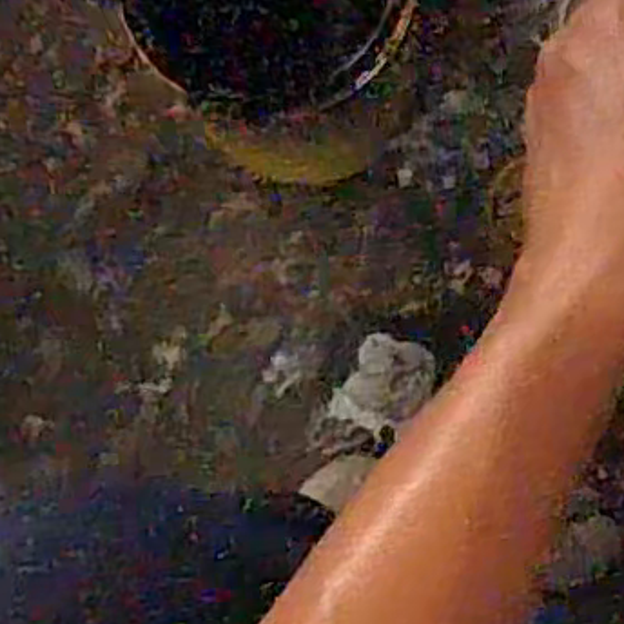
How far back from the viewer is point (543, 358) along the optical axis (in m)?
0.297

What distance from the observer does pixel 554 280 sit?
30.3 centimetres

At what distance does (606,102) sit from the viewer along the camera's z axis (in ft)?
1.048

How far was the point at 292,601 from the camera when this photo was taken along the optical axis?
11.60 inches
